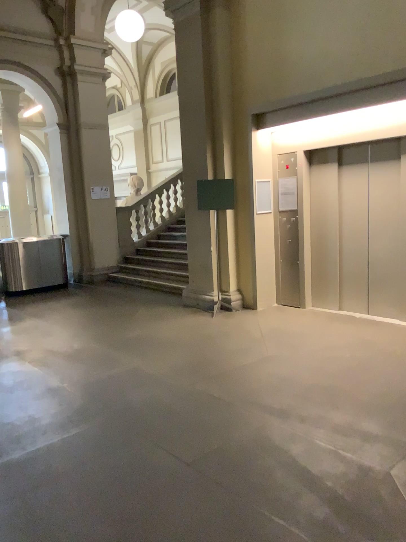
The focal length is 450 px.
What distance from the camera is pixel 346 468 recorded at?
8.17 feet

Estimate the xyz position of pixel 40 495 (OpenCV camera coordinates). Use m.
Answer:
(-0.86, 1.23, 2.39)

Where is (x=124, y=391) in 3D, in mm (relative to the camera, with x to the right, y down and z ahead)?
(-635, 1038, 3680)

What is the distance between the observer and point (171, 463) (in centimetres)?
263

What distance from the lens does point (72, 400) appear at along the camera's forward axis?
11.7ft

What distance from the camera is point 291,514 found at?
2.16 meters

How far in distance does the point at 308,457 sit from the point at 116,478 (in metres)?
1.11

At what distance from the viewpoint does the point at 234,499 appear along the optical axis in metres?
2.29

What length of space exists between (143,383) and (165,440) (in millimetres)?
993

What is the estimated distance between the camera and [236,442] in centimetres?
282

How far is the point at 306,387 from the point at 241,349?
43.1 inches

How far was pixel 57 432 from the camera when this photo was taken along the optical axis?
3.07m

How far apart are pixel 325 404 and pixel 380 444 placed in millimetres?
596

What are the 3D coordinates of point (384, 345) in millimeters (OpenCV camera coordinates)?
(1816, 794, 4457)

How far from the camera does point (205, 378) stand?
3873 millimetres

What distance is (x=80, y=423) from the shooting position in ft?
10.4
